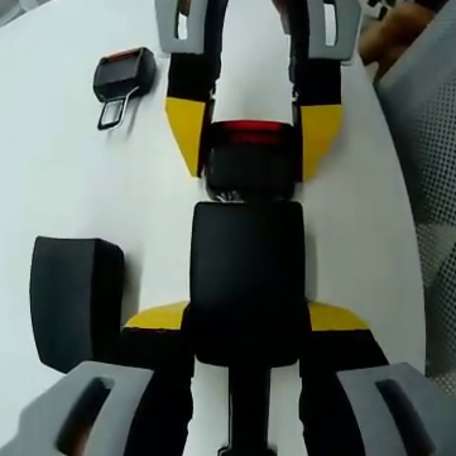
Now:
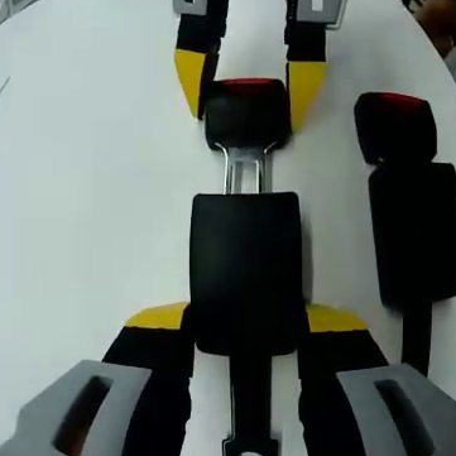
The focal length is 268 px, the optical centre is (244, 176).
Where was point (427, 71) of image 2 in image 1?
hidden
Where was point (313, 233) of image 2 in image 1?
[147, 267]
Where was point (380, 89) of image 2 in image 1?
[262, 111]
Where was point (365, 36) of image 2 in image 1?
[268, 52]
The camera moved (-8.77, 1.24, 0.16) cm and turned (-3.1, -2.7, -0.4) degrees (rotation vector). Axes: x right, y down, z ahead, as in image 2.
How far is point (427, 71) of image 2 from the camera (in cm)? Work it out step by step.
Same point in image 1: hidden, so can't triangulate
Depth ≈ 20.0 cm
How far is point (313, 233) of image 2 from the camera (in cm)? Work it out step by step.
Same point in image 1: (147, 267)
Lens distortion: too large to triangulate
Depth ≈ 14.3 cm
